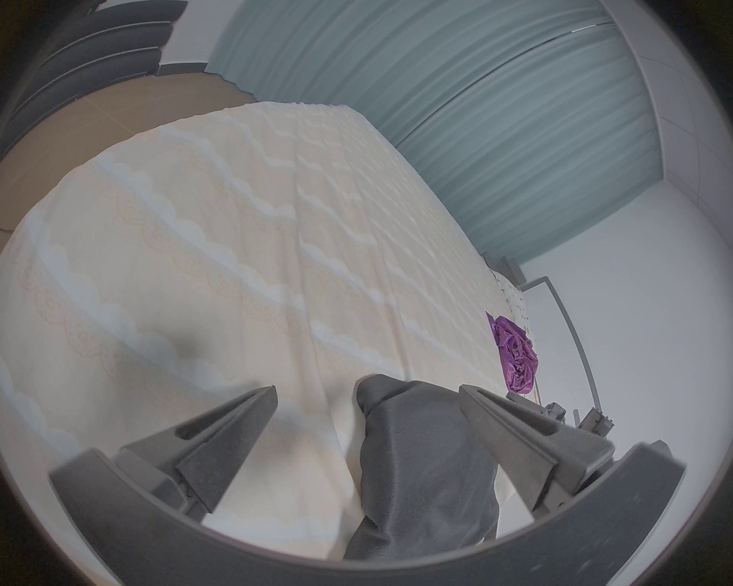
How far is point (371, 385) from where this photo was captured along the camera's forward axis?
0.513ft

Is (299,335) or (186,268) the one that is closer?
(186,268)

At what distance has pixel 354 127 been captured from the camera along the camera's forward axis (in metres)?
0.583

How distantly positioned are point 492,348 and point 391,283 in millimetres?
496

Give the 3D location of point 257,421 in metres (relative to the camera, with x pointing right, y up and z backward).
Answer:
(-0.049, -0.059, -0.074)

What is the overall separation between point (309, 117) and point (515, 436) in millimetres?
550

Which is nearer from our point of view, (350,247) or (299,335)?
(299,335)

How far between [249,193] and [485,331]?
65.3 centimetres

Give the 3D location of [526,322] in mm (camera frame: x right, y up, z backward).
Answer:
(1223, -221, -1241)

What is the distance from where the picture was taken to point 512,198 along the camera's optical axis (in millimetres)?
1313

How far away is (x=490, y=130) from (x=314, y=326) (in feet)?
5.512

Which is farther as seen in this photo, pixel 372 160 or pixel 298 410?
pixel 372 160

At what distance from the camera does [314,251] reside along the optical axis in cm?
18.8

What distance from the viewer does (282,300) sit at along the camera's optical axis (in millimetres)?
141

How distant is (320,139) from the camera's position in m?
0.315

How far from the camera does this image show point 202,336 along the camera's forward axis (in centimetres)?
9.3

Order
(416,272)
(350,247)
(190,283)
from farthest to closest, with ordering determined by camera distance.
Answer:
(416,272)
(350,247)
(190,283)

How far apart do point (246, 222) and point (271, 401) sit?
135 mm

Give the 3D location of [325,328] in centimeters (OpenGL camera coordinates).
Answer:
(-3.2, -2.9, -16.0)

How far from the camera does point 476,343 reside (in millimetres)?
440

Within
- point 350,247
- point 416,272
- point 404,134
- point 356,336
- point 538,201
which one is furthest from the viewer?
point 538,201

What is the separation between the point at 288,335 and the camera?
0.134 metres

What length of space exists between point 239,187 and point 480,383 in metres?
0.504
